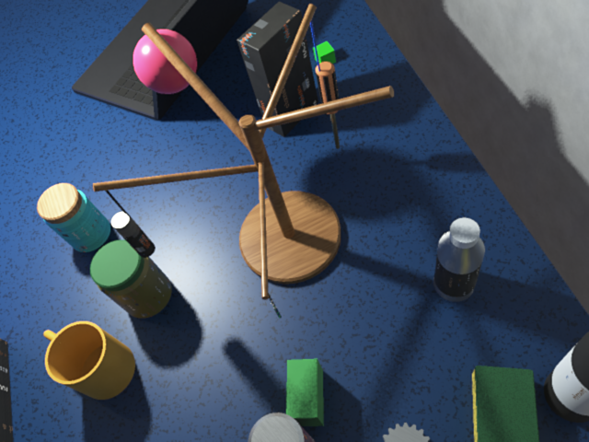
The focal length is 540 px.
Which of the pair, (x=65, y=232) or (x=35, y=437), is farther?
(x=65, y=232)

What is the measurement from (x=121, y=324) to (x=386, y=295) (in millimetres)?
358

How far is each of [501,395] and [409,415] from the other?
0.337 ft

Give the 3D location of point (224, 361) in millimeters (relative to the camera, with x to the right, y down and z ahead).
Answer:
(-89, 177, 679)

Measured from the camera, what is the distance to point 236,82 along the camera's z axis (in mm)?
927

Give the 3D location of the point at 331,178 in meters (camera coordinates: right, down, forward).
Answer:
(0.055, -0.063, 0.792)

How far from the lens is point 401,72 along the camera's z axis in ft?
2.865

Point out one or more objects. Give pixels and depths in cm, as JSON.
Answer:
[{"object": "box", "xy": [270, 60], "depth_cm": 72.2}, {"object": "mug", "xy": [84, 354], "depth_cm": 70.2}, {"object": "jar", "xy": [131, 279], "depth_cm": 64.5}, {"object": "screwdriver", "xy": [329, 91], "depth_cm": 65.9}]

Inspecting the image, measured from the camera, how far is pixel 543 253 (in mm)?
678

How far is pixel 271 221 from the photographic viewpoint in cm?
75.5

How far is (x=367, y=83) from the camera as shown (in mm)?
874

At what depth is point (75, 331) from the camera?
66.2 centimetres

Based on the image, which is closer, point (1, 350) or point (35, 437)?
point (35, 437)

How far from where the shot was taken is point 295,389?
1.957 ft

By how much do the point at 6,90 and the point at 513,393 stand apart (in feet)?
3.271

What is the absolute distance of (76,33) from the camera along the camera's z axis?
1073mm

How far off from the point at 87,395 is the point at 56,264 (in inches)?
8.74
